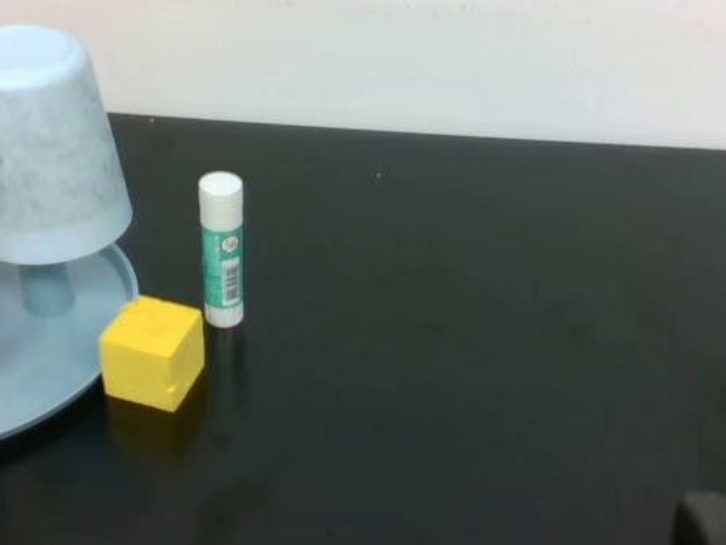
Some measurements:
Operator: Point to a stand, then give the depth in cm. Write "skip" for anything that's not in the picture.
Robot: (14, 367), 41.7 centimeters
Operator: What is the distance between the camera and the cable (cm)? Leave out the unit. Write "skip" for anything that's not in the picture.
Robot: skip
